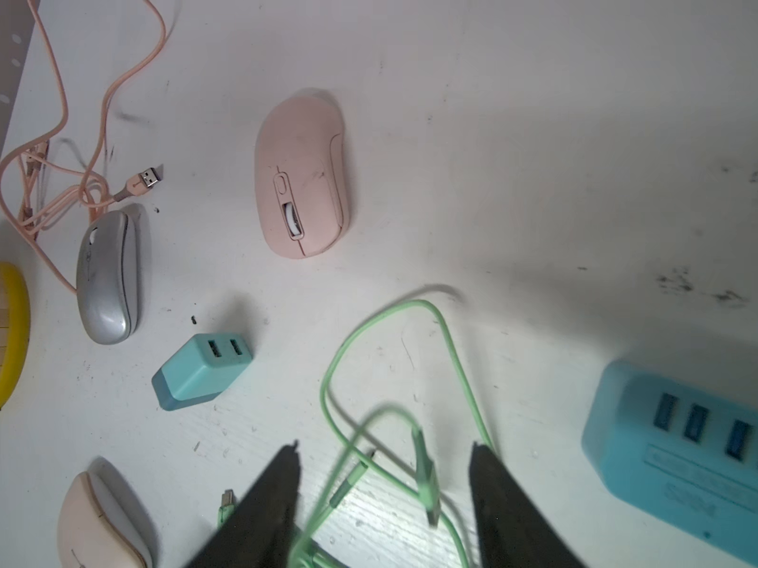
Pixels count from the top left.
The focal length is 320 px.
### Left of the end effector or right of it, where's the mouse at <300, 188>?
left

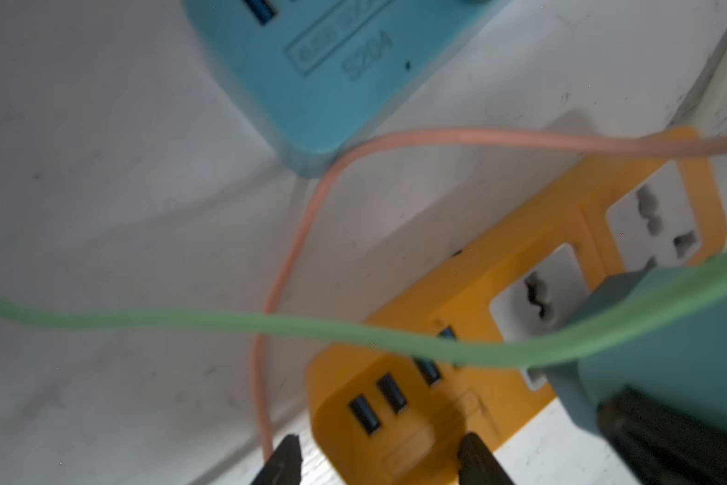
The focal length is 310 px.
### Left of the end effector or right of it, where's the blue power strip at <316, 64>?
left

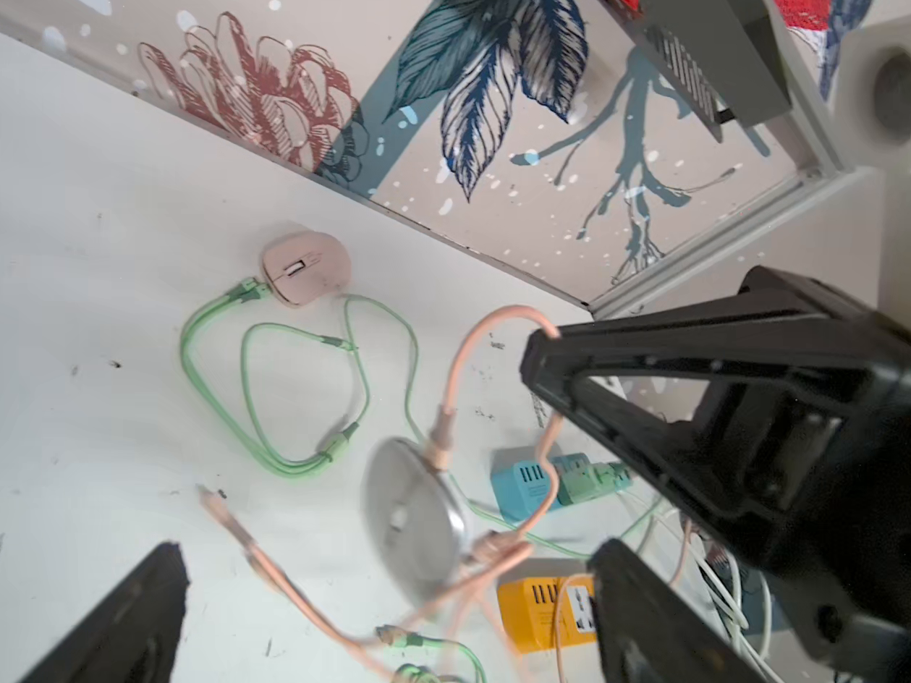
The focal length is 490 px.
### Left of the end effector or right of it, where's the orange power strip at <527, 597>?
right

